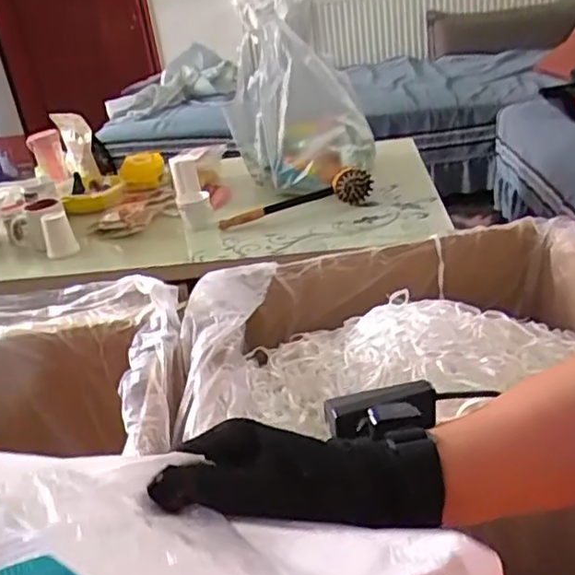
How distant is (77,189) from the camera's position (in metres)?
1.657

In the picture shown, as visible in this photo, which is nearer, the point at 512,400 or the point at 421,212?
the point at 512,400

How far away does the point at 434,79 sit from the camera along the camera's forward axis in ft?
8.733

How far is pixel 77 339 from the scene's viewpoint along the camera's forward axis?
0.859 meters

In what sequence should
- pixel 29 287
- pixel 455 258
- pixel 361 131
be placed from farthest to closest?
1. pixel 361 131
2. pixel 29 287
3. pixel 455 258

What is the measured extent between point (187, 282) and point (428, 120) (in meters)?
1.355

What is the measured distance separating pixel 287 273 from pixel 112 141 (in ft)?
5.363

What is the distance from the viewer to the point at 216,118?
254.1 centimetres

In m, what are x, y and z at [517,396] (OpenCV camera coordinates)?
(0.142, 0.067, 0.392)

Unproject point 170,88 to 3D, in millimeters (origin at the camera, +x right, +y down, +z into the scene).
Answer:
(-517, -878, 2802)

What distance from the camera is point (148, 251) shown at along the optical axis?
1491 millimetres

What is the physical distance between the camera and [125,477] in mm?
298

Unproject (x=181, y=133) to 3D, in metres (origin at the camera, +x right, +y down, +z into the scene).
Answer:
(-0.405, -0.592, 2.440)

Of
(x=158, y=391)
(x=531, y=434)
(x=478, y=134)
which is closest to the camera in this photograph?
(x=531, y=434)

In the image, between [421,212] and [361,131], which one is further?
[361,131]

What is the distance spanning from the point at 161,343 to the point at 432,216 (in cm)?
80.2

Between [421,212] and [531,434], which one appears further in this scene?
[421,212]

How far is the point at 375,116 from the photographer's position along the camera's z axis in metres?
2.364

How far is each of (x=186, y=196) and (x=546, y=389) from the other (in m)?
1.149

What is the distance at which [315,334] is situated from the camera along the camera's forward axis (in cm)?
94.0

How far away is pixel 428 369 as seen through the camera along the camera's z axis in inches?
27.92

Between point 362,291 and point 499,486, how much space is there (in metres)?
0.635

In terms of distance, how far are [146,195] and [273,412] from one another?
1016 millimetres
